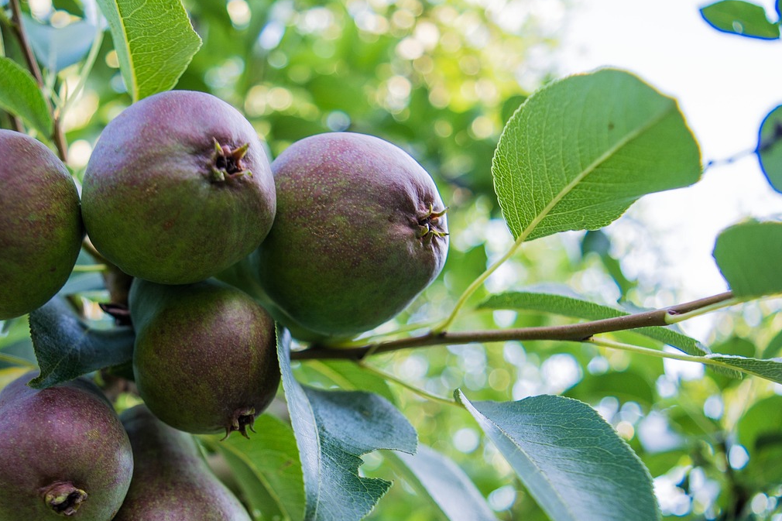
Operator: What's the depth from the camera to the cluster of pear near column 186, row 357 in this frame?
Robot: About 330 mm
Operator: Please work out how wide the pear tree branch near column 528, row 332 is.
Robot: About 4 mm
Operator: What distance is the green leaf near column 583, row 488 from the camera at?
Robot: About 303 mm
